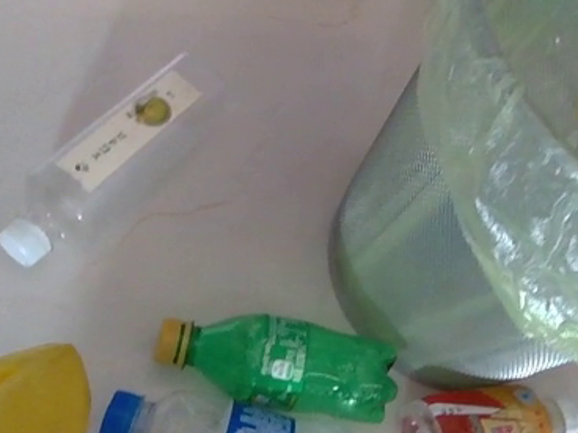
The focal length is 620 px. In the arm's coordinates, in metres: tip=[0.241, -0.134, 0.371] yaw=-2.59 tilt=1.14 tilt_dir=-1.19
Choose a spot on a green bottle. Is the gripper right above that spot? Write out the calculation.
Green bottle: at (288, 361)
Where the gripper would land: below the image
Gap right in the image: about 0.075 m
Gap up in the image: about 0.102 m
Image right, in the arm's axes = (cos(yaw), sin(yaw)) = (cos(-2.59), sin(-2.59)) = (-0.852, -0.524)
Image up, in the arm's axes = (-sin(yaw), cos(yaw)) = (0.524, -0.852)
Move = gap right * image right + gap up * image up = 0.075 * (-0.852, -0.524) + 0.102 * (0.524, -0.852) = (-0.010, -0.126) m
New position = tip + move = (0.241, -0.134) + (-0.010, -0.126) = (0.231, -0.260) m
Distance to move = sqrt((-0.010)^2 + (-0.126)^2) = 0.126 m
Lined up (within 0.02 m)? 0.126 >= 0.02, so no
